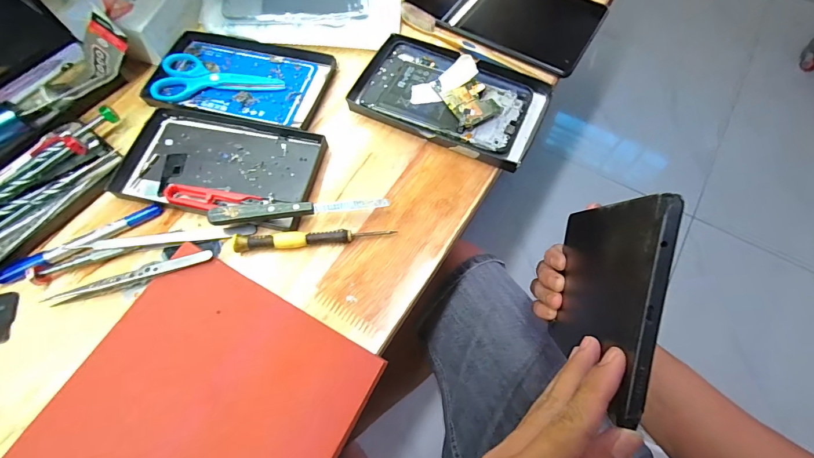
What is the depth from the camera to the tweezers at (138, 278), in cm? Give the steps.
Edge pixels: (51, 302), (212, 251)
True span across the line of sight ≈ 13.4 cm
Span in pixels = √((212 - 51)² + (302 - 251)²) = 169 px
Focal length ≈ 380 px
Depth = focal length · true span / span in pixels = 380 · 13.4 / 169 = 30.1 cm
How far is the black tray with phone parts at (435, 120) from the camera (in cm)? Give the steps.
Edge pixels: (364, 68), (536, 134)
True span across the line of sight ≈ 17.8 cm
Span in pixels = √((536 - 364)² + (134 - 68)²) = 184 px
Depth = focal length · true span / span in pixels = 380 · 17.8 / 184 = 36.8 cm
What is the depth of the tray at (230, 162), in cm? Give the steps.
Edge pixels: (129, 150), (315, 179)
True span across the line of sight ≈ 17.2 cm
Span in pixels = √((315 - 129)² + (179 - 150)²) = 188 px
Depth = focal length · true span / span in pixels = 380 · 17.2 / 188 = 34.8 cm
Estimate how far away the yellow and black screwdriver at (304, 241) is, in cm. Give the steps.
Edge pixels: (232, 244), (394, 233)
True span across the line of sight ≈ 13.6 cm
Span in pixels = √((394 - 232)² + (244 - 233)²) = 162 px
Depth = focal length · true span / span in pixels = 380 · 13.6 / 162 = 31.9 cm
